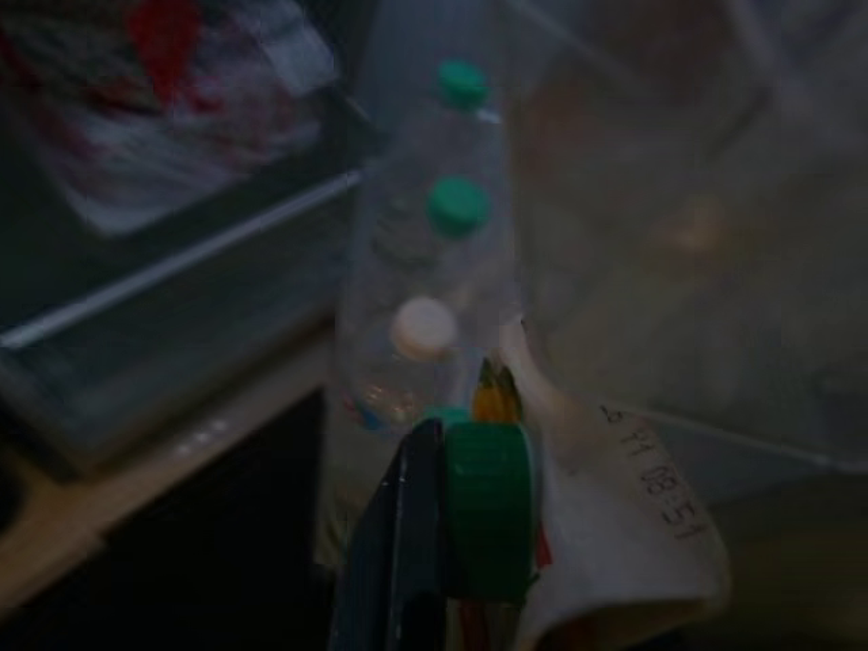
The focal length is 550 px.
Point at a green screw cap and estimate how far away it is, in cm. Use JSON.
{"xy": [490, 474], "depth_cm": 8.3}
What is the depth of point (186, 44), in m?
0.47
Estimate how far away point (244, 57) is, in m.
0.51
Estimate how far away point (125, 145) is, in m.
0.48
